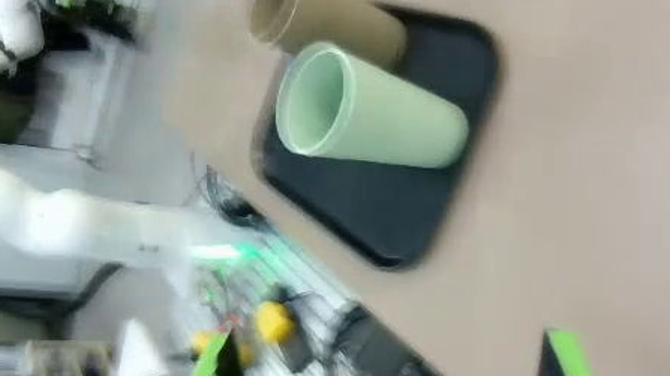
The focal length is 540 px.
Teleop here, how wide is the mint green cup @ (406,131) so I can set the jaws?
~7 cm.
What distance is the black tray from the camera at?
~57 cm.
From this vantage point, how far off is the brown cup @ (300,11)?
~47 cm.
